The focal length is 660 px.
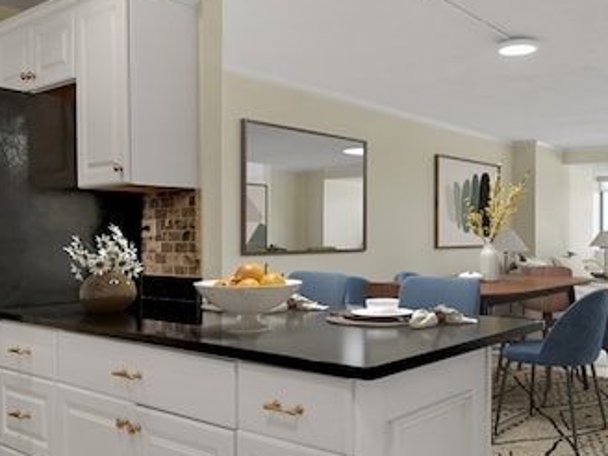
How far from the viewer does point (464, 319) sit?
201 cm

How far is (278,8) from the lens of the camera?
3714 mm

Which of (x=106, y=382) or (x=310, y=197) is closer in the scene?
(x=106, y=382)

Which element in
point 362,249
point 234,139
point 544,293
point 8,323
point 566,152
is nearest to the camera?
point 8,323

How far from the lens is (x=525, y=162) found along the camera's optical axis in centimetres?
836

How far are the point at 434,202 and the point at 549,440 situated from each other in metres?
3.96

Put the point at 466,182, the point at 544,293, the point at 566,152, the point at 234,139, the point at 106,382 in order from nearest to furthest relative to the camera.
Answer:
the point at 106,382 → the point at 544,293 → the point at 234,139 → the point at 466,182 → the point at 566,152

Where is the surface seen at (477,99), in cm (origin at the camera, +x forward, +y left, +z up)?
(588, -161, 119)

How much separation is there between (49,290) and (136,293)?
0.42m

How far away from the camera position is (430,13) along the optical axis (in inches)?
144

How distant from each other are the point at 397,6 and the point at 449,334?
91.5 inches

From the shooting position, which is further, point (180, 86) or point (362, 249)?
point (362, 249)

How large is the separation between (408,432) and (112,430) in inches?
39.0

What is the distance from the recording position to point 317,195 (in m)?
5.73

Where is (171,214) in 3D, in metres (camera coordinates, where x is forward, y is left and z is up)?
(3.01, 0.56, 0.06)

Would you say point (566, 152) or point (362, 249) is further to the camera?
point (566, 152)

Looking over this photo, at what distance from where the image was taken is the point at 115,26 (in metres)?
2.71

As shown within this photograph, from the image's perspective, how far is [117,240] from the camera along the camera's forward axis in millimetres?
2828

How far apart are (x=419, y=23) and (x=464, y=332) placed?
8.27 ft

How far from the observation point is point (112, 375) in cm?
213

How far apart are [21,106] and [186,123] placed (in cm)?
62

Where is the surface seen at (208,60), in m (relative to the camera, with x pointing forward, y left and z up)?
(2.87, 0.39, 0.71)

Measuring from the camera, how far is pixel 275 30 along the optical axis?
13.6 ft
